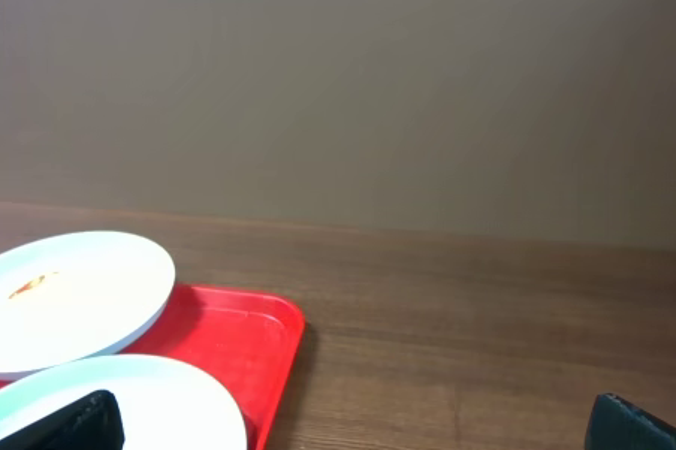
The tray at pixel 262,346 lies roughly 31.3 centimeters from the fingertips.
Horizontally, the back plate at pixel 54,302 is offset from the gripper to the left.
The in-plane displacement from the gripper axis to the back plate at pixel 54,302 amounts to 26.2 centimeters to the left and 15.4 centimeters down.
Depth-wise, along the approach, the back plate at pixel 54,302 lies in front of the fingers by 28.3 centimeters.
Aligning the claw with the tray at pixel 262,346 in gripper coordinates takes 7.7 centimeters to the left and 17.3 centimeters down.
